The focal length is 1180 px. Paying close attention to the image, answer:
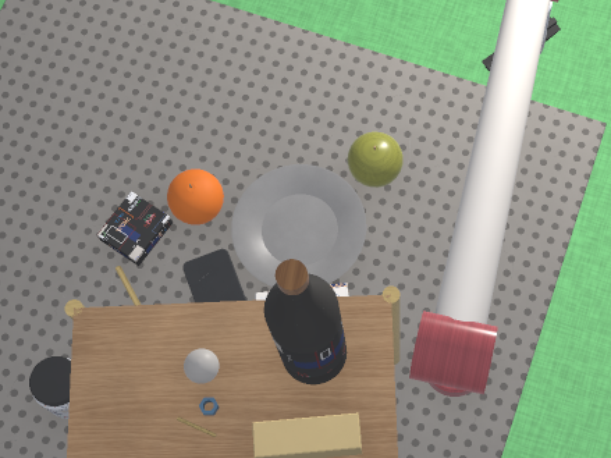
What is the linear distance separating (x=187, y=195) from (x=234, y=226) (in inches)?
3.45

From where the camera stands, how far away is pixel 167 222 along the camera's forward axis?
177.1 centimetres

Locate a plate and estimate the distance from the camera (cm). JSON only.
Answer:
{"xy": [298, 223], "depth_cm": 177.2}

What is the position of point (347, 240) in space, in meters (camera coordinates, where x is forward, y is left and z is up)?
(1.751, -0.061, -0.016)

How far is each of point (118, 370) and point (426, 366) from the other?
442 mm

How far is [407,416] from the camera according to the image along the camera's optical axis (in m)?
1.666

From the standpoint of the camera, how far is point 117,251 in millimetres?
1775

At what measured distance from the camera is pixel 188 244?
1.779 meters

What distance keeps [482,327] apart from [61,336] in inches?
32.51

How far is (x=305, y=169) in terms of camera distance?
1.788 m

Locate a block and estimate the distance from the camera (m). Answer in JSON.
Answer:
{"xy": [306, 437], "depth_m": 1.302}

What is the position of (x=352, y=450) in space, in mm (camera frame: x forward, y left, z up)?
(1304, -52, -244)

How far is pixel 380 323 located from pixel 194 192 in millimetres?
450

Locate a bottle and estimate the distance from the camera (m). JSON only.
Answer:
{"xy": [305, 323], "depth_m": 1.169}

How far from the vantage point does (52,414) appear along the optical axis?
1708 millimetres

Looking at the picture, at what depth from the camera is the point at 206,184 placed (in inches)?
68.21

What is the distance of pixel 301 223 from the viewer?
177.2 centimetres
